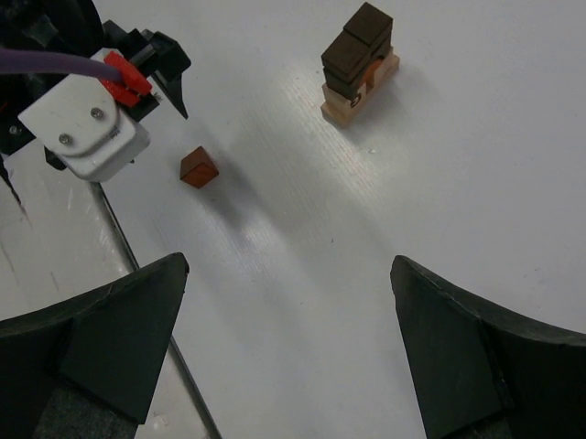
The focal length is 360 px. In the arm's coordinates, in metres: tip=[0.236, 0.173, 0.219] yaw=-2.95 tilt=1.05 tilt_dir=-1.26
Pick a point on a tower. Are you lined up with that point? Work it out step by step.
Tower: pixel (359, 64)
Where the gripper would land if lowered vertically: (339, 271)
Offset right in the picture ≈ 0.027 m
Offset up in the picture ≈ 0.165 m
Picture right, in the arm's axes = (cos(yaw), sin(yaw)) = (cos(-2.95), sin(-2.95)) = (-0.982, -0.190)
Picture up, in the arm's axes = (-sin(yaw), cos(yaw)) = (0.190, -0.982)
Move = offset right × picture right + offset up × picture up = 0.027 × (-0.982, -0.190) + 0.165 × (0.190, -0.982) = (0.005, -0.167) m
Goal = tip + move = (0.236, 0.173) + (0.005, -0.167) = (0.241, 0.006) m
Length of the move = √(0.005² + (-0.167)²) = 0.167 m
Lined up (within 0.02 m)? 0.167 ≥ 0.02, so no
